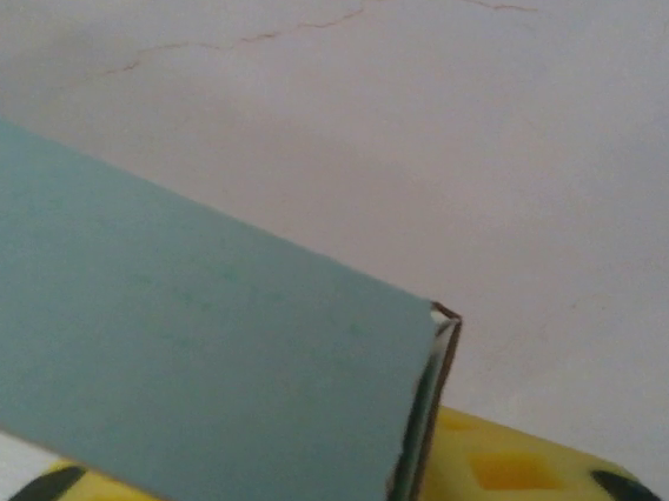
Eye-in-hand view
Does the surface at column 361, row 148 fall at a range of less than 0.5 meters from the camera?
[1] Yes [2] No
1
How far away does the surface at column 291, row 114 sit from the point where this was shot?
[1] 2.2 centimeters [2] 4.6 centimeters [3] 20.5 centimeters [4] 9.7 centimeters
3
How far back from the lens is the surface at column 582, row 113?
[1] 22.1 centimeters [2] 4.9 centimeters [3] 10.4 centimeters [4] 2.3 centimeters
1
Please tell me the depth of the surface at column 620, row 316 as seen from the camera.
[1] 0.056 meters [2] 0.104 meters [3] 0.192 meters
3
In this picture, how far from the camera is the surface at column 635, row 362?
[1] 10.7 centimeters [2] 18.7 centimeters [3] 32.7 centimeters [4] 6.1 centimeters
2
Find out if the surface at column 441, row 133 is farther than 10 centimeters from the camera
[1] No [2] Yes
2
